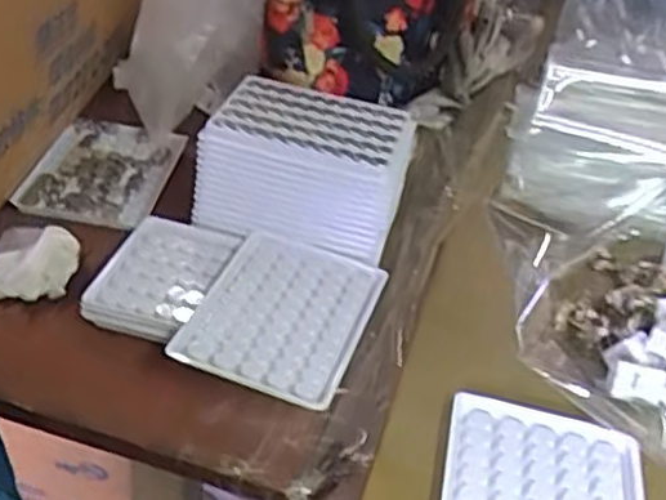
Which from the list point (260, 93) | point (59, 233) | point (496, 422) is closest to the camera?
point (496, 422)

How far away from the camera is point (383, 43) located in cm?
66.5

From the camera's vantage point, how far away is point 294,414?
1.485 feet

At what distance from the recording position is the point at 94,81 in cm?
70.0

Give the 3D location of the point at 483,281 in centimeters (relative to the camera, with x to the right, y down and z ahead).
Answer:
(8.4, 1.8, 46.5)

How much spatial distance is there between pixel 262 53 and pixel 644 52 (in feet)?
1.362

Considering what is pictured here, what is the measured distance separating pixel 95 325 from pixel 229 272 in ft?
0.285

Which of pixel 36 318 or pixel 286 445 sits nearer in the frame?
pixel 286 445

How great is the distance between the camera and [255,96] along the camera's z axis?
1.915 ft

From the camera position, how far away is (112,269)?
520mm

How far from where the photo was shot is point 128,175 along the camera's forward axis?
0.617m

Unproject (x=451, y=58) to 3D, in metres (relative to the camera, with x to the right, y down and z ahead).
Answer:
(0.106, -0.171, 0.746)

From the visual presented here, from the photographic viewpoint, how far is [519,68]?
803mm

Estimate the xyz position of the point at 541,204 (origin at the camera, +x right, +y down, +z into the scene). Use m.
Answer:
(0.146, -0.032, 0.582)

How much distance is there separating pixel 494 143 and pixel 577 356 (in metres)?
0.248

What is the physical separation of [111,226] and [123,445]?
18.1 centimetres

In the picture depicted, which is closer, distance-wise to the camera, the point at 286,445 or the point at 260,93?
the point at 286,445

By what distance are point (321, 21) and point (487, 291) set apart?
0.280 meters

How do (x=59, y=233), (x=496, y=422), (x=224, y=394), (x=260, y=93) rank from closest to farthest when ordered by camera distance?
(x=496, y=422), (x=224, y=394), (x=59, y=233), (x=260, y=93)

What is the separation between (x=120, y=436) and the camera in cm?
44.1

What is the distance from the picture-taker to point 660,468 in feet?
1.294

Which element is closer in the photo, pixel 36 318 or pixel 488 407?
pixel 488 407

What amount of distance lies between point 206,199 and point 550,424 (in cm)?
26.2
